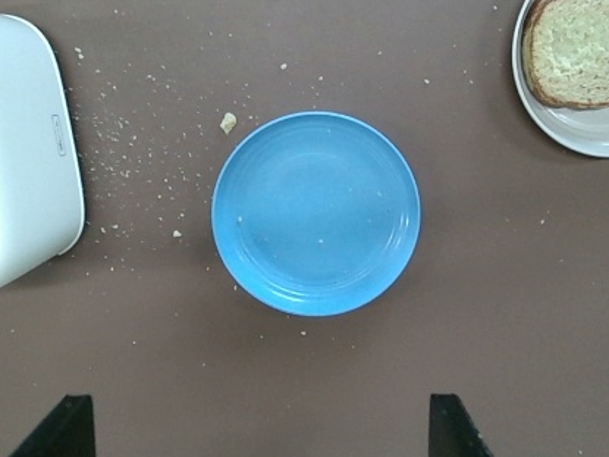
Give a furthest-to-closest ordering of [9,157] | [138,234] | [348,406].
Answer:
[348,406], [138,234], [9,157]

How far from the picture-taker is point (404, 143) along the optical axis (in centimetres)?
54.8

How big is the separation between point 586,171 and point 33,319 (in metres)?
0.577

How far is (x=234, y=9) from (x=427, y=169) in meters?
0.240

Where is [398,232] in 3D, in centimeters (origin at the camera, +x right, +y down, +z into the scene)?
(9.1, 0.4, 55.4)

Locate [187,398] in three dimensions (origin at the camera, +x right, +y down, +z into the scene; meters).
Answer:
(-0.124, 0.178, 0.609)

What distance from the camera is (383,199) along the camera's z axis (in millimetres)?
551

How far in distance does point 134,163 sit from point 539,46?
1.296ft

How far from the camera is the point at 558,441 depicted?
620mm

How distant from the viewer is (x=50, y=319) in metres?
0.588

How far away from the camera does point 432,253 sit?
22.56 inches

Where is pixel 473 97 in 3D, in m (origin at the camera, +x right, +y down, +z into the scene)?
(0.162, -0.126, 0.538)

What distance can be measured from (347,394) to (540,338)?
8.20 inches

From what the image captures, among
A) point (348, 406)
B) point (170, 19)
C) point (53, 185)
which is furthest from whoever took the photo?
point (348, 406)

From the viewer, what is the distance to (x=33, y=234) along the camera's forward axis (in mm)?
446

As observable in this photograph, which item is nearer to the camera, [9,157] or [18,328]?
[9,157]

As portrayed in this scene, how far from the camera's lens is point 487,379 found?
0.604 metres

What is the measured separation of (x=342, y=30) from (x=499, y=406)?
16.48 inches

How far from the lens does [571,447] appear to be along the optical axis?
621 millimetres

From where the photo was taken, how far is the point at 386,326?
0.591 meters

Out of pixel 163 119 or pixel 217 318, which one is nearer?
pixel 163 119

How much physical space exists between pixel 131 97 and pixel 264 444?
385mm

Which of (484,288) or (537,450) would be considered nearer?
(484,288)
